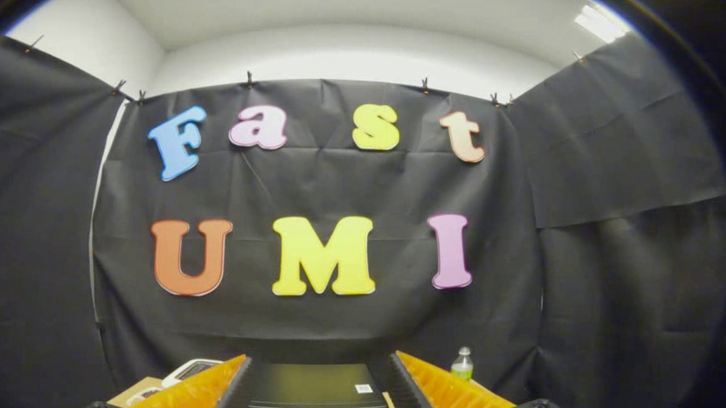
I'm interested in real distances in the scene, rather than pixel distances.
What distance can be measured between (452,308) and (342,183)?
26.39 inches

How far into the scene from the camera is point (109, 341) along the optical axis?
61.7 centimetres

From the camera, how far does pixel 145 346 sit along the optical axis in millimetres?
670

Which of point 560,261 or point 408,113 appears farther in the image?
point 408,113

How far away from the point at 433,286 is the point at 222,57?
1.767 metres

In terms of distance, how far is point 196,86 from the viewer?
121.5 cm

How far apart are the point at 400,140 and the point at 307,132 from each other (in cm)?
39.3

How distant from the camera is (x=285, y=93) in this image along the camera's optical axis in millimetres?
1208

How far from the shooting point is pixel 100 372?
0.514 metres

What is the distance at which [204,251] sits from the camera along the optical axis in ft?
2.838

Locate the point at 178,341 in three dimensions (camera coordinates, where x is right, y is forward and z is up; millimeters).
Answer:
(-625, 701, -513)

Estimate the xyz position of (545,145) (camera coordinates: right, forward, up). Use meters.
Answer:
(0.868, 1.126, 0.363)

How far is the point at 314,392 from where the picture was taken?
0.394 metres

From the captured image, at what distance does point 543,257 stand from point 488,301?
363 mm

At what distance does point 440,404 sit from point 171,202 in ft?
3.745

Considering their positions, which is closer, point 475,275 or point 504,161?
point 475,275

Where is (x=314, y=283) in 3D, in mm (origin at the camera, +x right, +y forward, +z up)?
(-158, 885, -298)

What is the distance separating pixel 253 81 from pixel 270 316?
48.00 inches

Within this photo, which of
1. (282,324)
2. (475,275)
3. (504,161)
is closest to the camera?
(282,324)

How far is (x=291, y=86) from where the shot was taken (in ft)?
4.028

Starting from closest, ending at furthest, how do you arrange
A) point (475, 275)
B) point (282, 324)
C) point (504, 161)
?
1. point (282, 324)
2. point (475, 275)
3. point (504, 161)

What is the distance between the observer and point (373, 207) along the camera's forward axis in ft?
3.466
